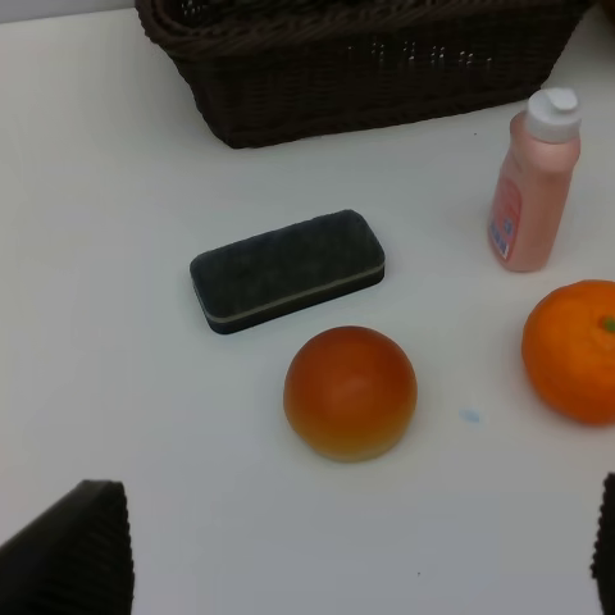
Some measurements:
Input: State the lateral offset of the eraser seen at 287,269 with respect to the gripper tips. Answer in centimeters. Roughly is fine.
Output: My estimate is 3 cm left.
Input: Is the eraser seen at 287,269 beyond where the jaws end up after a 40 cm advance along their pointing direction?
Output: No.
